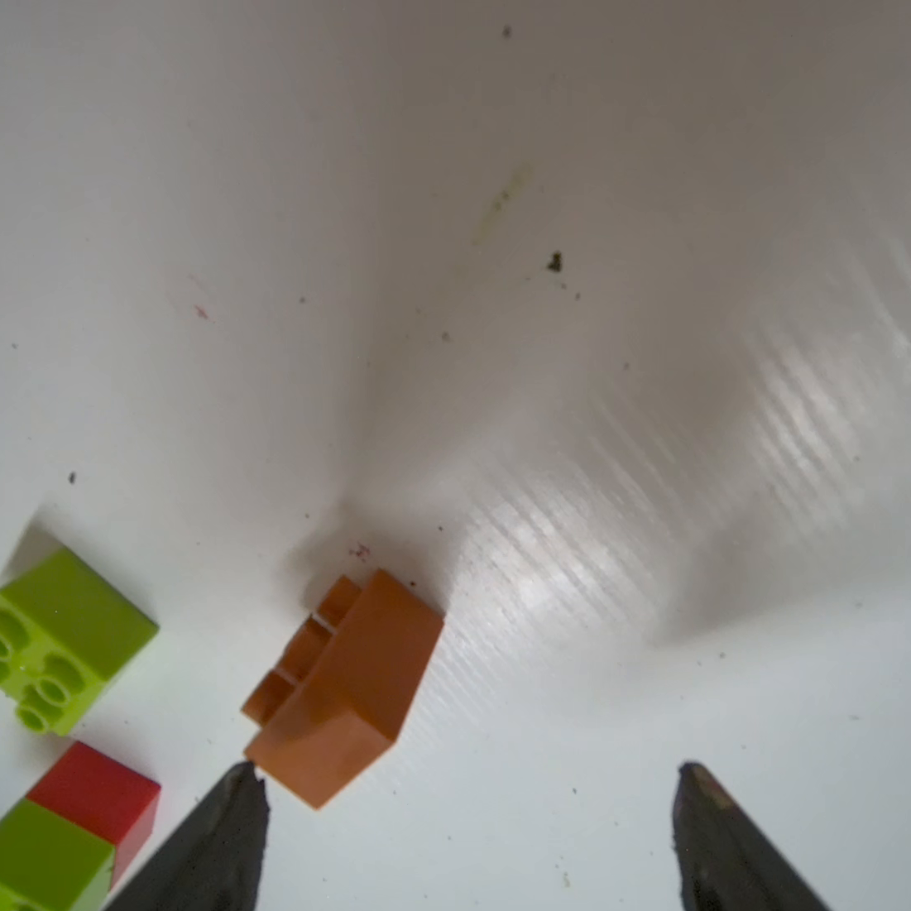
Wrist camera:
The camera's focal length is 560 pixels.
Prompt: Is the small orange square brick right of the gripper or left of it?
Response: left

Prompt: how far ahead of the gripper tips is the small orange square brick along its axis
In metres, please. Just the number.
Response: 0.013

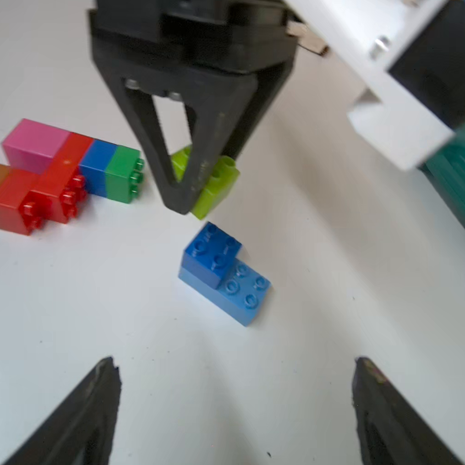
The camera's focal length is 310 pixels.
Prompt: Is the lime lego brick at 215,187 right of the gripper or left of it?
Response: left

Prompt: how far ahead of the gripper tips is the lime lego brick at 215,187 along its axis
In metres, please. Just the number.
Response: 0.093

